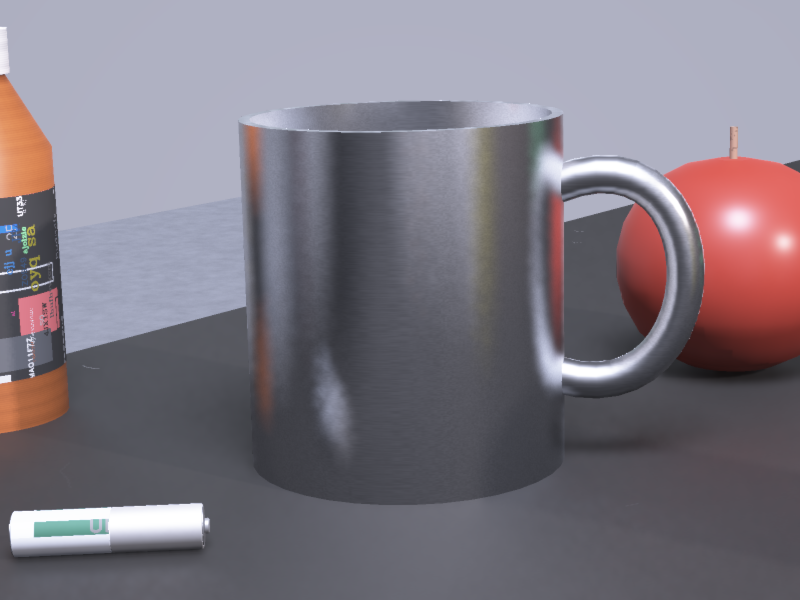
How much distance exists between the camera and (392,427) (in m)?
0.408

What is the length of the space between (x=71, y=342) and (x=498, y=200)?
3.964 meters

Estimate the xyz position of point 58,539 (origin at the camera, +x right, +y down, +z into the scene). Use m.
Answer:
(-0.078, 0.055, 0.377)

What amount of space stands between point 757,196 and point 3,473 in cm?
23.7

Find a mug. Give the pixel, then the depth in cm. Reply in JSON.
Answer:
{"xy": [429, 295], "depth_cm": 40.1}

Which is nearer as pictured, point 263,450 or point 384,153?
point 384,153

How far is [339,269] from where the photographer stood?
0.402 meters

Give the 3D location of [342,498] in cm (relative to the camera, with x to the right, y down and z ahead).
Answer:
(-1.4, 5.0, 41.5)

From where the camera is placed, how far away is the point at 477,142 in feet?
1.303

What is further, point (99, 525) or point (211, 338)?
point (211, 338)

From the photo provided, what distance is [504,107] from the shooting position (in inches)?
18.14

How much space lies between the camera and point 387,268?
39.9 centimetres

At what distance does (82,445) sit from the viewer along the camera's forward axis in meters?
0.469

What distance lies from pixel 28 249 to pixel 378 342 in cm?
13.1

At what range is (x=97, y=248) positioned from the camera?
5654 millimetres

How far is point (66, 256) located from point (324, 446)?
17.127ft

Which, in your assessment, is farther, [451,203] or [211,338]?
[211,338]

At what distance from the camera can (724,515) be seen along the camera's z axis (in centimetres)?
39.9
